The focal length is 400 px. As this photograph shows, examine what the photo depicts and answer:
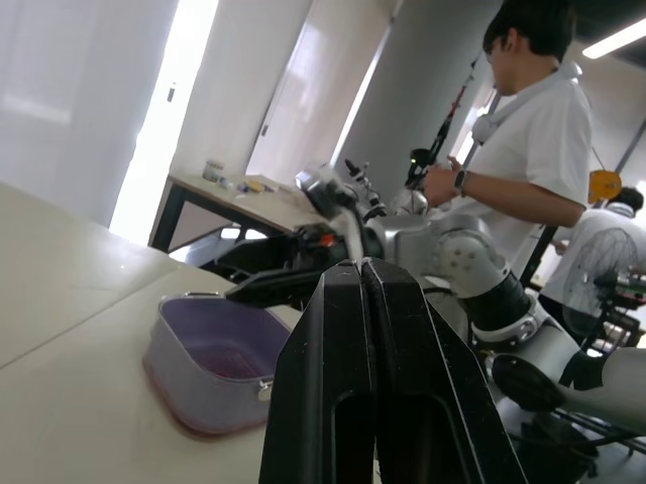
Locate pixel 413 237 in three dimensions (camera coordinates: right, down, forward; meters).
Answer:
(0.077, -0.003, 0.346)

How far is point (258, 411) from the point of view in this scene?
0.381 metres

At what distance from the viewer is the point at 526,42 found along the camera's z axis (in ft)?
3.102

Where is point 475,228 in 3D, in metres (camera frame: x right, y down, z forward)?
(0.130, -0.011, 0.340)

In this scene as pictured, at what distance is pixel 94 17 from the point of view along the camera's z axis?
3.151ft

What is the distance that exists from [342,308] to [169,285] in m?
0.600

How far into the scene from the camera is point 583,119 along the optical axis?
896 mm

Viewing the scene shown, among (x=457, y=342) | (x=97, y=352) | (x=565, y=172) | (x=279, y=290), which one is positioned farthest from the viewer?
(x=565, y=172)

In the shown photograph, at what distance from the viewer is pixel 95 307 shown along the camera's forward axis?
482mm

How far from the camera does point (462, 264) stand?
1.112 feet

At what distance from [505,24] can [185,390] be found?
3.467 ft

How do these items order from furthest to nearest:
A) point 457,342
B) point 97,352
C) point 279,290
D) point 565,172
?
point 565,172 → point 97,352 → point 279,290 → point 457,342

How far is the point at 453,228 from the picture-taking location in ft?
1.123

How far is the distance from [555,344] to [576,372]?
27 mm

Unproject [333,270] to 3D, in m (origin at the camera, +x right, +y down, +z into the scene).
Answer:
(0.002, 0.006, 0.084)

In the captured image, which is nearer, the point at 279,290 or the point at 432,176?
the point at 279,290

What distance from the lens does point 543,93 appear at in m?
0.930

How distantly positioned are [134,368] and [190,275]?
0.294 meters

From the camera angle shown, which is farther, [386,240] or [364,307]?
[386,240]

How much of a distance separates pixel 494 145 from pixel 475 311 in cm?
73.5

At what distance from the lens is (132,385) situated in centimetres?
38.5

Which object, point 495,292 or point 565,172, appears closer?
point 495,292

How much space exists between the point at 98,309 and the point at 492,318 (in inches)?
17.52
